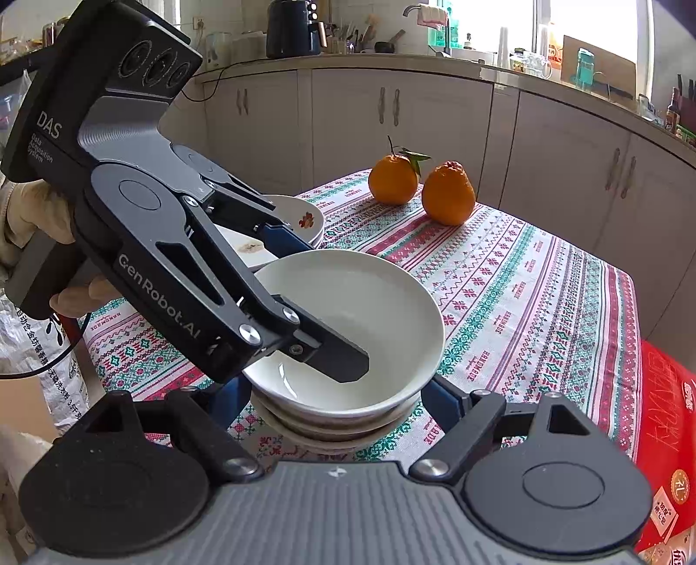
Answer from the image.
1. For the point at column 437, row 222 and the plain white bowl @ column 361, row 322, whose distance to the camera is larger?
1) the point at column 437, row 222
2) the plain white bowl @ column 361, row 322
1) the point at column 437, row 222
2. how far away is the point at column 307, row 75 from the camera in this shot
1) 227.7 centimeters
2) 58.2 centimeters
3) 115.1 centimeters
3) 115.1 centimeters
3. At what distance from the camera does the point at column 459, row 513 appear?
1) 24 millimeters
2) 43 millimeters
2) 43 millimeters
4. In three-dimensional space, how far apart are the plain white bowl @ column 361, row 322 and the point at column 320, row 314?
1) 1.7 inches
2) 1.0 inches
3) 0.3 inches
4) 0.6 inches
2) 1.0 inches
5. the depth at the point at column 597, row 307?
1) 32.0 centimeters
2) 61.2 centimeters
1) 32.0 centimeters
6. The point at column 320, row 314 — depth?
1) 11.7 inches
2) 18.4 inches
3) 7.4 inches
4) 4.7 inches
3) 7.4 inches
